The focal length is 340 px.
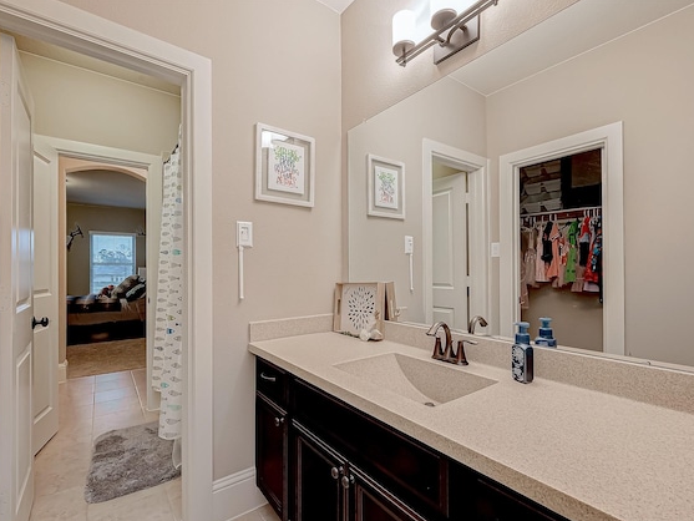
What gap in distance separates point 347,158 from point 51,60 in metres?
2.53

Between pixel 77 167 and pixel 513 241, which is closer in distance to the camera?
pixel 513 241

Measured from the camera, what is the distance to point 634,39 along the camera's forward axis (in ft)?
3.36

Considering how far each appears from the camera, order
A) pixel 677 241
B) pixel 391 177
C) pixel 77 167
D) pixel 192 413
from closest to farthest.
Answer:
pixel 677 241 → pixel 192 413 → pixel 391 177 → pixel 77 167

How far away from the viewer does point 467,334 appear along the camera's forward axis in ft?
4.64

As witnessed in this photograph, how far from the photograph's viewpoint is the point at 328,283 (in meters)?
1.98

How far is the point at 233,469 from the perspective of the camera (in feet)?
5.24

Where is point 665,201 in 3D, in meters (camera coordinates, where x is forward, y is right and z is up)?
(0.98, 0.87, 0.16)

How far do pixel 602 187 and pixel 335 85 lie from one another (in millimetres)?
1519

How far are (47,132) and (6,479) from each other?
2.42 metres

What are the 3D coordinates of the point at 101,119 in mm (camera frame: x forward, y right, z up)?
(2710, -2056, 1182)

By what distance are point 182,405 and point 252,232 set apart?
2.88 ft

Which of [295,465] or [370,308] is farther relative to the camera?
[370,308]

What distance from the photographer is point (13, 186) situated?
4.40 feet

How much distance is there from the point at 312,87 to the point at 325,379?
5.27 feet

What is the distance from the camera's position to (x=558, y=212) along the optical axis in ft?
3.86

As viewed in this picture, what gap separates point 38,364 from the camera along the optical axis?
218 centimetres

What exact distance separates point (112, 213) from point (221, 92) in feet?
29.6

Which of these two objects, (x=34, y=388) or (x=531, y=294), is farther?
(x=34, y=388)

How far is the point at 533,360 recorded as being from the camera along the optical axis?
1159 millimetres

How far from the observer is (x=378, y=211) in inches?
74.4

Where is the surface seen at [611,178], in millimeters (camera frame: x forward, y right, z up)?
(1068, 791, 246)

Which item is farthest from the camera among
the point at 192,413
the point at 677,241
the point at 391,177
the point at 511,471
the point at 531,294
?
the point at 391,177
